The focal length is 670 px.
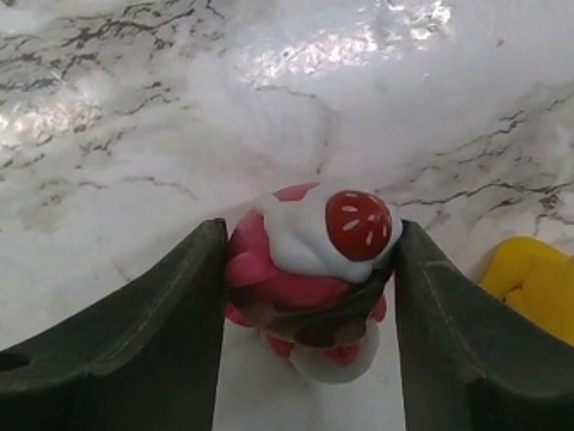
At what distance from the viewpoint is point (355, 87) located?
18.2cm

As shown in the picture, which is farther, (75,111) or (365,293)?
(75,111)

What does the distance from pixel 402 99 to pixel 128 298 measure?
4.24 inches

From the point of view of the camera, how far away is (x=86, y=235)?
17.6 centimetres

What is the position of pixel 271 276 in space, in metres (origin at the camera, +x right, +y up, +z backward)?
(-0.003, -0.011, -0.128)

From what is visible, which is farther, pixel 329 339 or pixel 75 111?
pixel 75 111

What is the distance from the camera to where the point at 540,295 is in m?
0.16

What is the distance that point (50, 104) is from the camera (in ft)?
0.56

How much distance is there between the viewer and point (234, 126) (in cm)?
17.9

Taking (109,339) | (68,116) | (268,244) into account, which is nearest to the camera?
(109,339)

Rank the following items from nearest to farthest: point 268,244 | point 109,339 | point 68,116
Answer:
point 109,339 < point 268,244 < point 68,116

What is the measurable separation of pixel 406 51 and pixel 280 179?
50 mm

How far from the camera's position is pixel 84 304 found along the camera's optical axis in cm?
17.8

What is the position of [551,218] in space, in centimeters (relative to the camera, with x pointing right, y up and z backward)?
(7.8, -0.1, -19.3)

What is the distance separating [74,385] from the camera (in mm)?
68

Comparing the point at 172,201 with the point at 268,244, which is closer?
the point at 268,244

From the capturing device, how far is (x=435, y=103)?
185 millimetres

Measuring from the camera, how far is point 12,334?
177 mm

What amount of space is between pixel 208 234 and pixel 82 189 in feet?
0.17

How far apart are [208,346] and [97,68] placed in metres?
0.09

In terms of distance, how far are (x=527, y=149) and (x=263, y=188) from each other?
78 millimetres

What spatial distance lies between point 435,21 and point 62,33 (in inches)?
3.95

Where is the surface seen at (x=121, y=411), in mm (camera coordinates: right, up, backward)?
(-18, -21, -76)
